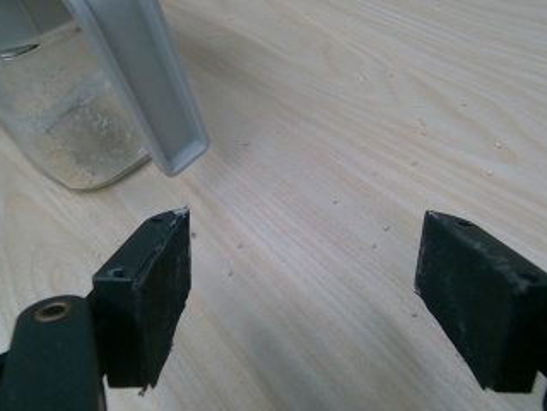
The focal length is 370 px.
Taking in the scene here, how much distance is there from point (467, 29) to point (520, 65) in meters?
0.041

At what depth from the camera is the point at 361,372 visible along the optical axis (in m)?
0.112

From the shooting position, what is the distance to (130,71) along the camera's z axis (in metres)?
0.107

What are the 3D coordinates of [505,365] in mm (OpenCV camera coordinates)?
(42, 29, 68)

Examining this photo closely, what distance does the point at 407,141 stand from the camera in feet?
0.547

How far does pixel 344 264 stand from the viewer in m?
0.133

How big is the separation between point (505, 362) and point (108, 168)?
6.02 inches

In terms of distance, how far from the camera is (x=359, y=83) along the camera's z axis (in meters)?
0.194

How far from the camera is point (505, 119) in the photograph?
0.169m

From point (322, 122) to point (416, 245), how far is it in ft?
0.246

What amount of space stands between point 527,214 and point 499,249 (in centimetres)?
8.1

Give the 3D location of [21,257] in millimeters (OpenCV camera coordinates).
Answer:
(-101, 21, 146)

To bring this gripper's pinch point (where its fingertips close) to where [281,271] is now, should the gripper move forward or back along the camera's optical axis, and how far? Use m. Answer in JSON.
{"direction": "forward", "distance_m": 0.021}

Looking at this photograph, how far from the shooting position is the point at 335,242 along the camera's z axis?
0.139 meters

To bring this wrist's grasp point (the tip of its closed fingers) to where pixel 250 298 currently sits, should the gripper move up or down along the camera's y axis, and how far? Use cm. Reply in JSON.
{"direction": "down", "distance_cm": 2.6}

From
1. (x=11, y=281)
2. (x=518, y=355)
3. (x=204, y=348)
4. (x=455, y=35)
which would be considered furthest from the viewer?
(x=455, y=35)

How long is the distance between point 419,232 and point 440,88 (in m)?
0.088

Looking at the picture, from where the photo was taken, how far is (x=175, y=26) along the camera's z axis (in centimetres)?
24.7

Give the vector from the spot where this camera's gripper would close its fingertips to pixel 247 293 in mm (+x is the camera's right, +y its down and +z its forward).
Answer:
(-16, 24, 17)

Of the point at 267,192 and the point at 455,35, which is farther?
the point at 455,35

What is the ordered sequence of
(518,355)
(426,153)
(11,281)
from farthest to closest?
1. (426,153)
2. (11,281)
3. (518,355)

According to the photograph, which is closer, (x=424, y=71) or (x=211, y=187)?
(x=211, y=187)

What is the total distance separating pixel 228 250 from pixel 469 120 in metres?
0.124

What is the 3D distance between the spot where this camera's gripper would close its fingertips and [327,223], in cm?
3.5

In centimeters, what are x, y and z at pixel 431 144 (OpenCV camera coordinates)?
(6.9, -2.7, 16.4)

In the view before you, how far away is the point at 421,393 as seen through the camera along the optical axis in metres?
0.107

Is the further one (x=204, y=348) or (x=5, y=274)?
(x=5, y=274)
